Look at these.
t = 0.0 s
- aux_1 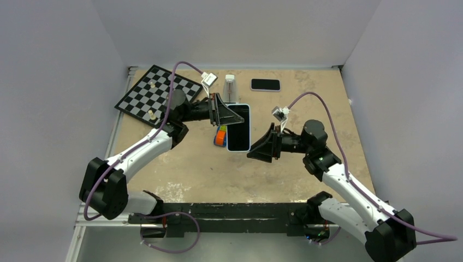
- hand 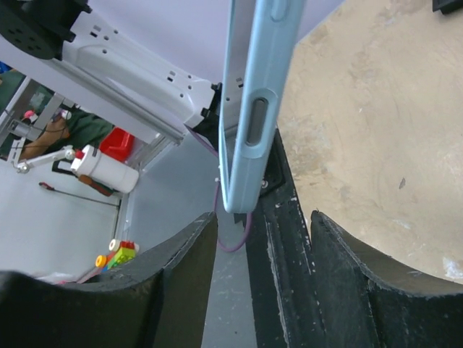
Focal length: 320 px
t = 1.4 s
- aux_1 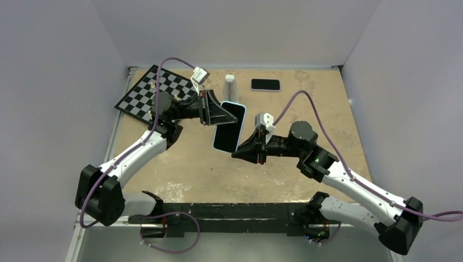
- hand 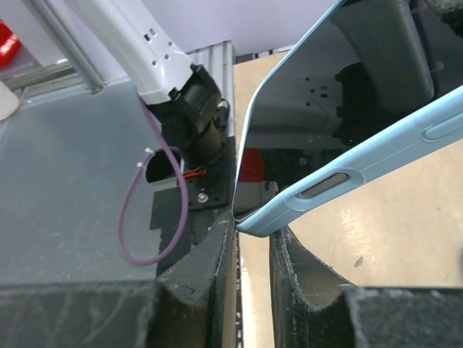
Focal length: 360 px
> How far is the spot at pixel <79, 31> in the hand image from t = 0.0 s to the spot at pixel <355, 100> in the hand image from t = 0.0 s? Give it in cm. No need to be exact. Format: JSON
{"value_cm": 39}
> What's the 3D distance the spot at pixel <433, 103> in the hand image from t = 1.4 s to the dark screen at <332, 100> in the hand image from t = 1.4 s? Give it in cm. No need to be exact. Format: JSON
{"value_cm": 4}
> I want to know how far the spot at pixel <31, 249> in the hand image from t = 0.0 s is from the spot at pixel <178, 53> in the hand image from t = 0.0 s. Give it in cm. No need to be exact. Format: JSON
{"value_cm": 239}
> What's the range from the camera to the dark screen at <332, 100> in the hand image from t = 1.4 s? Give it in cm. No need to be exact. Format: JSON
{"value_cm": 10}
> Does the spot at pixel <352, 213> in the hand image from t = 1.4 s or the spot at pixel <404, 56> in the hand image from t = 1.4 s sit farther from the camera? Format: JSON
{"value": "spot at pixel <352, 213> in the hand image from t = 1.4 s"}
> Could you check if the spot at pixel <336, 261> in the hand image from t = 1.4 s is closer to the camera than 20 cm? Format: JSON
{"value": false}
